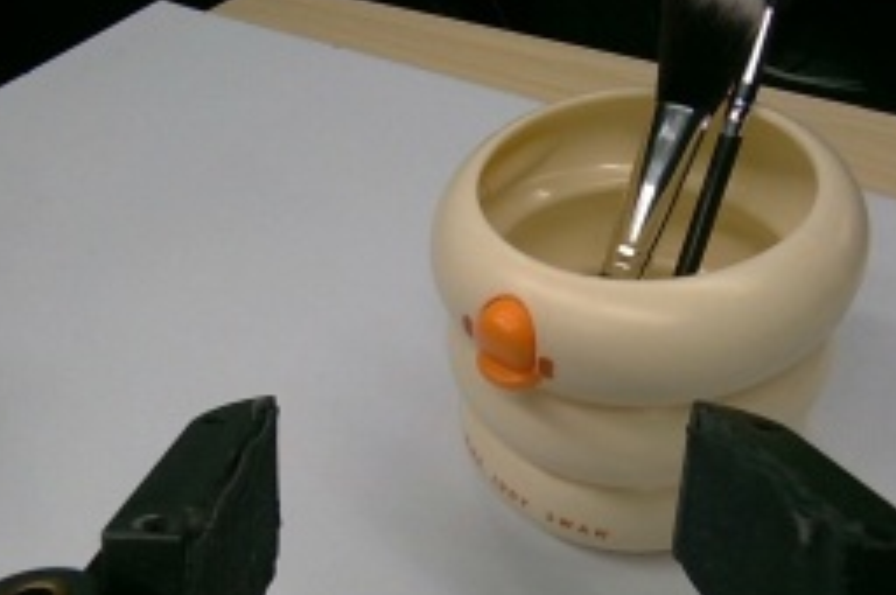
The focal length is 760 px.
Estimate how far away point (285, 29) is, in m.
0.56
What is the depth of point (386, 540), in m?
0.24
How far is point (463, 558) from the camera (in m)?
0.23
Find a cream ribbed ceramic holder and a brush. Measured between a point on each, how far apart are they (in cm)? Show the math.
Cream ribbed ceramic holder: pixel (589, 351), depth ≈ 16.1 cm
Brush: pixel (712, 54), depth ≈ 18.4 cm
Gap across the image ≈ 8.2 cm
Depth gap = 18.4 − 16.1 = 2.3 cm
Straight-line distance = √(gap across the image² + depth gap²) = √(8.2² + 2.3²) = 8.5 cm
